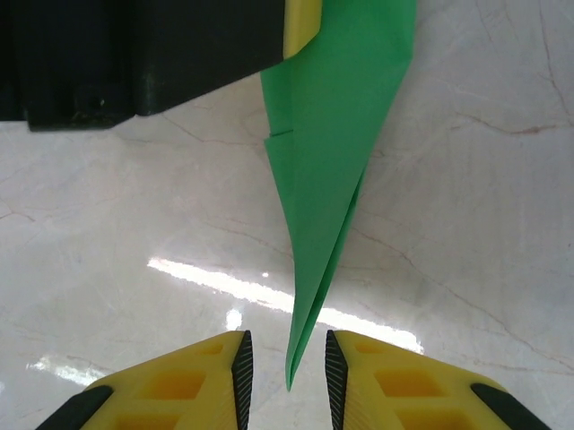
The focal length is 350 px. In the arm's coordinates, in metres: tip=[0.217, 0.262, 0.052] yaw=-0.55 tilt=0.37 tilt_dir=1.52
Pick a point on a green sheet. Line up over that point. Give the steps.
Green sheet: pixel (329, 96)
Spot straight below the gripper: (304, 305)
Gap right in the picture ≈ 0.009 m
Gap up in the picture ≈ 0.070 m
Picture right, in the arm's axes = (cos(yaw), sin(yaw)) = (cos(-0.55), sin(-0.55)) = (0.853, -0.523)
Picture up, in the arm's axes = (-sin(yaw), cos(yaw)) = (0.523, 0.853)
Move = gap right × picture right + gap up × picture up = 0.009 × (0.853, -0.523) + 0.070 × (0.523, 0.853) = (0.044, 0.055) m
Goal = tip + move = (0.217, 0.262) + (0.044, 0.055) = (0.261, 0.317) m
Length of the move = √(0.044² + 0.055²) = 0.070 m
Lined up before moving (within 0.02 m)? 0.070 ≥ 0.02, so no
